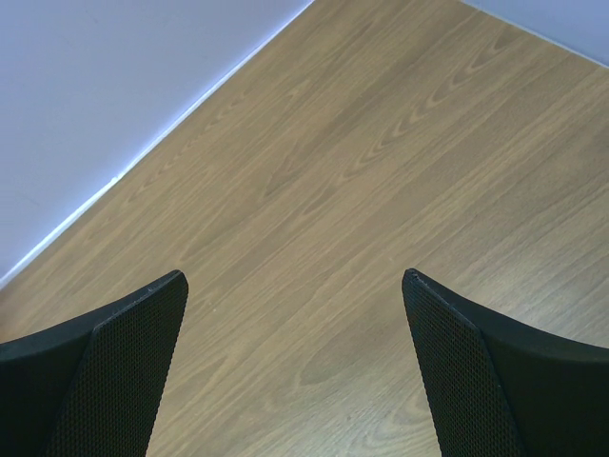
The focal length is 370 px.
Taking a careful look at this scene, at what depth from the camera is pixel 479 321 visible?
9.2cm

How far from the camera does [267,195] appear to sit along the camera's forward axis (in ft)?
1.424

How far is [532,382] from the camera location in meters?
0.064

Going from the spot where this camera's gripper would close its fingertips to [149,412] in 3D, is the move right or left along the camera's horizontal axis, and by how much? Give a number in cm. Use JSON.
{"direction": "left", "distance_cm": 4.3}

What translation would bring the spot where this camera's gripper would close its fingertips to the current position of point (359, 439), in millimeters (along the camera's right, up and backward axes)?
(46, -141, -136)

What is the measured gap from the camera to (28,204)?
596 mm

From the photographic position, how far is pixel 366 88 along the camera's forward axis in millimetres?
429

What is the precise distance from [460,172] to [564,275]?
119mm

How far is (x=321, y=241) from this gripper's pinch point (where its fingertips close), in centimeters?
22.6

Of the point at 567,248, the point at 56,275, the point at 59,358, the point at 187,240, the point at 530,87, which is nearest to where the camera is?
the point at 59,358

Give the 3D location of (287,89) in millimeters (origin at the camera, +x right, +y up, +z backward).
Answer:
(-26, 186, -494)

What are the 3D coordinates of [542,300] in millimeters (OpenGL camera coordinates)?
(169, -50, -265)

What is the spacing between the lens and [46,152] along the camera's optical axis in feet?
1.809

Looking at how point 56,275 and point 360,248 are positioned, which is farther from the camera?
point 56,275

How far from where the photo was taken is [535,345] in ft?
0.244

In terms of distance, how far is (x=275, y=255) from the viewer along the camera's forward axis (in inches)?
15.50

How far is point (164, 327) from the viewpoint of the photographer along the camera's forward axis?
0.416 feet

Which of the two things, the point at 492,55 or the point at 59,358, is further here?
the point at 492,55

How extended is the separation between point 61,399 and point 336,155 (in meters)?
0.364

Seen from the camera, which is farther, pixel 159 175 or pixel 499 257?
pixel 159 175

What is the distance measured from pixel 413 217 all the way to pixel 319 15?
361 mm

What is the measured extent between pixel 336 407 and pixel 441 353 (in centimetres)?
22.3

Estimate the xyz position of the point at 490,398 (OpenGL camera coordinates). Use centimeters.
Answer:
(3.9, -3.6, -7.9)

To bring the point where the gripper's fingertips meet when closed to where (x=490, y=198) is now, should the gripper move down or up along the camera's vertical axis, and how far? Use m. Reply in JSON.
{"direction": "up", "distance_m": 0.046}

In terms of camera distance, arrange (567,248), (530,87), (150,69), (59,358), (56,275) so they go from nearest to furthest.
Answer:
1. (59,358)
2. (567,248)
3. (530,87)
4. (150,69)
5. (56,275)

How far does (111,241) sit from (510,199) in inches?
20.32

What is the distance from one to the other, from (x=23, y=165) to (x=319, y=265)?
0.490 meters
